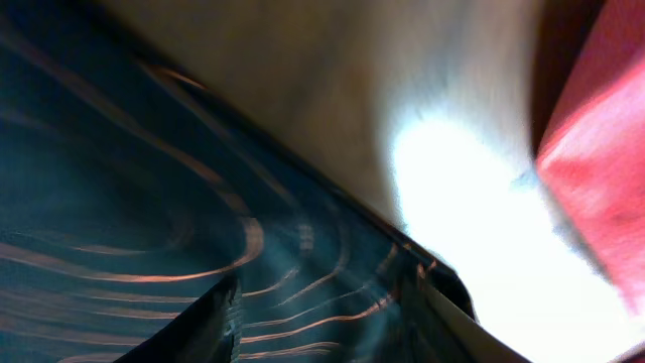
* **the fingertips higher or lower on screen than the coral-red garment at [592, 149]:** Lower.
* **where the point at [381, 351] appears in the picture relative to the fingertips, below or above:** Below.
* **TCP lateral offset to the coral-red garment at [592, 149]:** Right 2.6 in.
